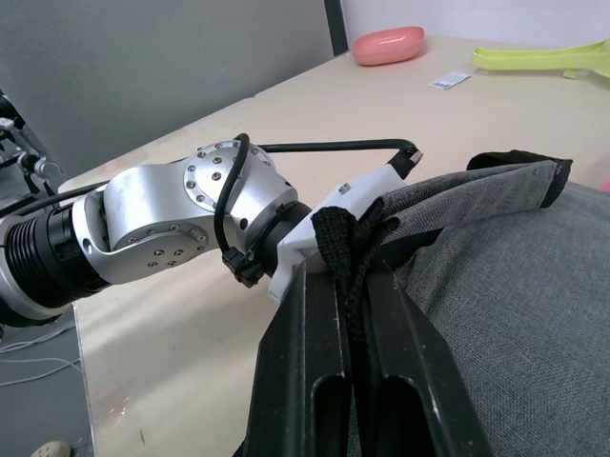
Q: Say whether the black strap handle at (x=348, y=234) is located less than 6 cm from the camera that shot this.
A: no
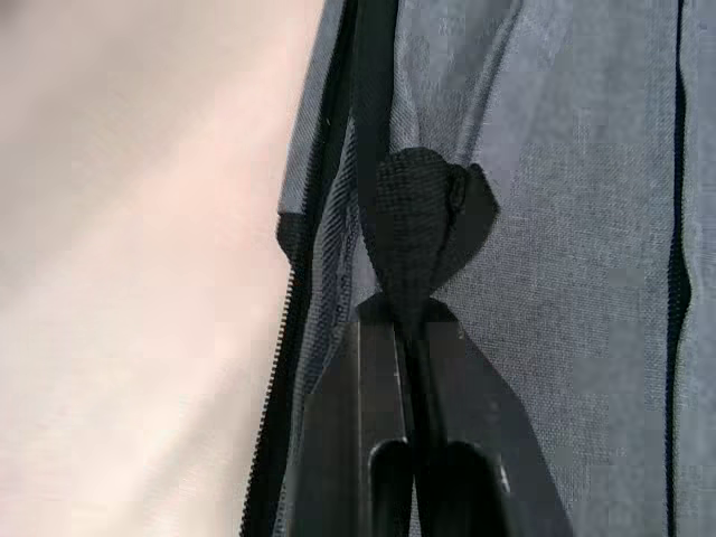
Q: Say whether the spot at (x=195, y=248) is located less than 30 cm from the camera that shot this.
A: yes
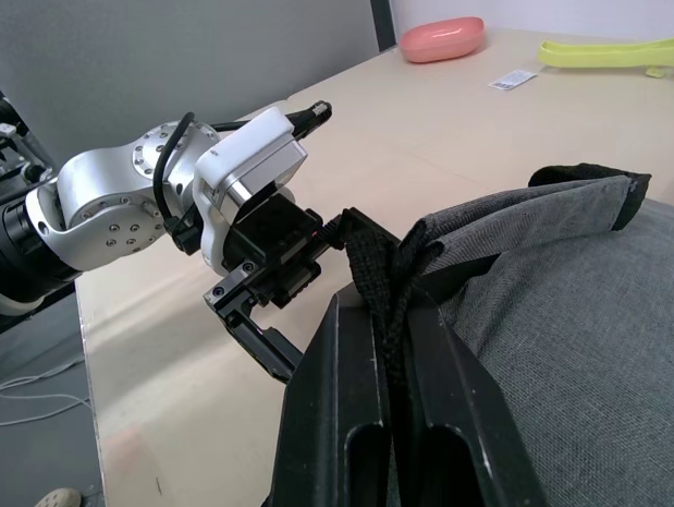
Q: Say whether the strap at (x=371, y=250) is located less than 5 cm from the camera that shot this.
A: no
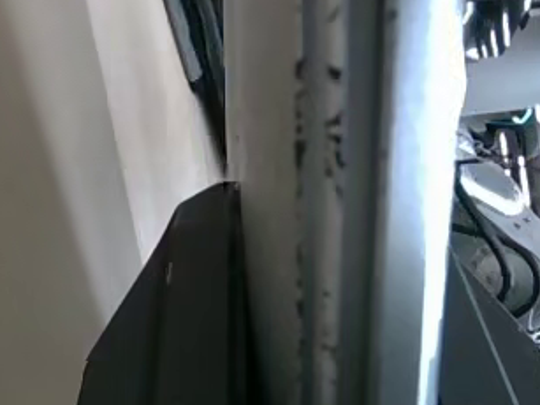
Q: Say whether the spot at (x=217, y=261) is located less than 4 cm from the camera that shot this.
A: no
